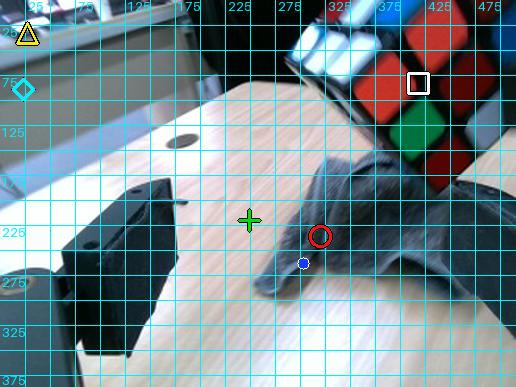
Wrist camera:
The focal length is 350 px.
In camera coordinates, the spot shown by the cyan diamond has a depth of 53 inches.
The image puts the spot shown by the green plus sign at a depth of 13 inches.
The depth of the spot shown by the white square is 4 inches.
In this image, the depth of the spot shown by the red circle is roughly 10 inches.
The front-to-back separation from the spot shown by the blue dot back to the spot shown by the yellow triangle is 46 inches.
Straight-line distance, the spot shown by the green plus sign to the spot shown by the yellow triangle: 62 inches.
